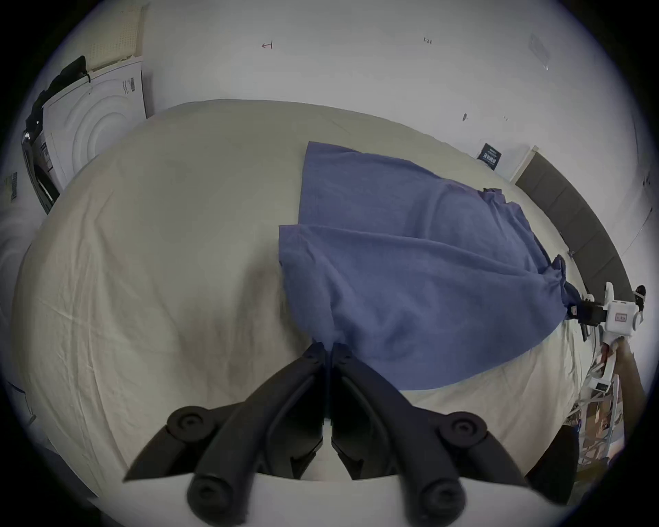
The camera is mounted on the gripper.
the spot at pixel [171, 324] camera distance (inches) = 4.7
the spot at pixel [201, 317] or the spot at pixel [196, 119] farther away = spot at pixel [196, 119]
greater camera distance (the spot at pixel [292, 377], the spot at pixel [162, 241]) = spot at pixel [162, 241]
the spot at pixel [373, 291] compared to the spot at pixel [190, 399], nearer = spot at pixel [190, 399]
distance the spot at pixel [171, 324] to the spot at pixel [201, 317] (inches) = 1.2
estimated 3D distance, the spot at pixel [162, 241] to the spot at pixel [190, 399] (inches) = 6.0
